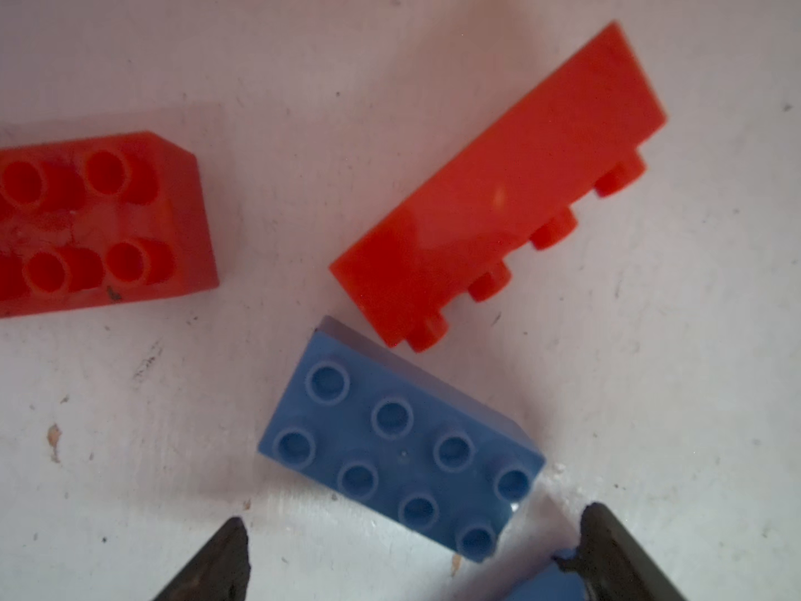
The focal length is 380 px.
If a laser pointer's dot moved from the blue studded plastic brick seen at x=373, y=428 to the red lego seen at x=563, y=143 on a screen displaying this picture, would it travel right or left?
Right
Reading the image from its left edge, does the blue studded plastic brick seen at x=373, y=428 come later than the red lego seen at x=563, y=143?
No
